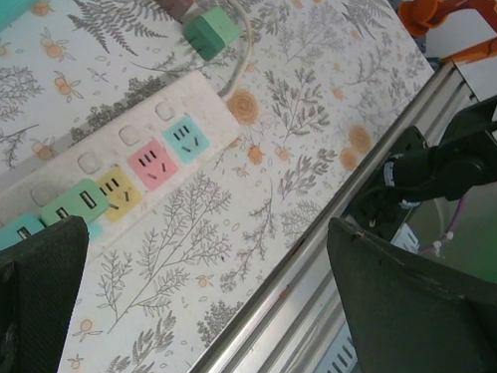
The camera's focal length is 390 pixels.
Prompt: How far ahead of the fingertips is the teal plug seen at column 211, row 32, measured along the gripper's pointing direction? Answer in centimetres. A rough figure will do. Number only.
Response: 29

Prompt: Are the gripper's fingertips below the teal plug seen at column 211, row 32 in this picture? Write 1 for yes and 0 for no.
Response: 1

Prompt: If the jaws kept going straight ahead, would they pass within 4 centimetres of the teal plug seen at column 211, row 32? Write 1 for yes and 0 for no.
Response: 0

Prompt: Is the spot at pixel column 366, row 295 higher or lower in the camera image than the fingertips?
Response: lower

